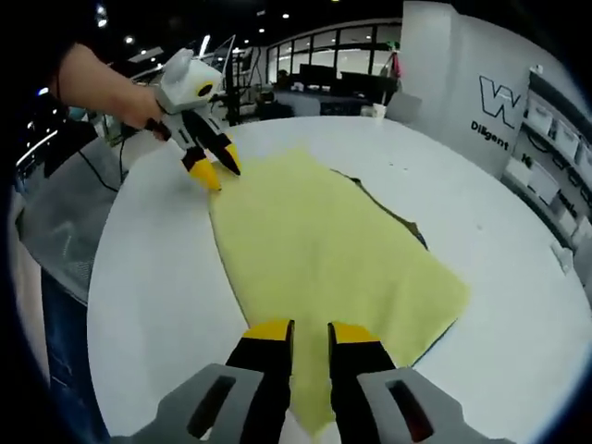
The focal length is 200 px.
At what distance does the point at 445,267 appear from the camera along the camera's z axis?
0.183 meters

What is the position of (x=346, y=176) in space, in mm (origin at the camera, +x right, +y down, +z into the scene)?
(67, -94, 320)

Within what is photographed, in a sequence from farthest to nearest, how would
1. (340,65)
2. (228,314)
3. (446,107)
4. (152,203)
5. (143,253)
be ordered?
(340,65) > (446,107) > (152,203) > (143,253) > (228,314)

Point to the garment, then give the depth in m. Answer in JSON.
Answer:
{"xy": [324, 240], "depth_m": 0.210}

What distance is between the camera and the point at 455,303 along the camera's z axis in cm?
14.6

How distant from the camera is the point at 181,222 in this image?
0.222m

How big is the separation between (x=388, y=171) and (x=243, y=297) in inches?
13.71

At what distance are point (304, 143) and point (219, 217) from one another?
0.301 meters

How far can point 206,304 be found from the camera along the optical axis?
5.87 inches

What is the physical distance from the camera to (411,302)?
0.495 feet

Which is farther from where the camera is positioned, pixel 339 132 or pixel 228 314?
pixel 339 132

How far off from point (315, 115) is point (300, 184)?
2.113 meters

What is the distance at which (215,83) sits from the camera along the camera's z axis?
0.577 ft

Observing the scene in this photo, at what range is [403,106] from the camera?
170.6 cm

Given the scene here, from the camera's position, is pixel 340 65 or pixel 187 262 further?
pixel 340 65

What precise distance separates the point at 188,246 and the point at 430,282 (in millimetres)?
266

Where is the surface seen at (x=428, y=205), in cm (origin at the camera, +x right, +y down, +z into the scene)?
(20.5, -4.4, 28.3)

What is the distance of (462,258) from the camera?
0.662 ft
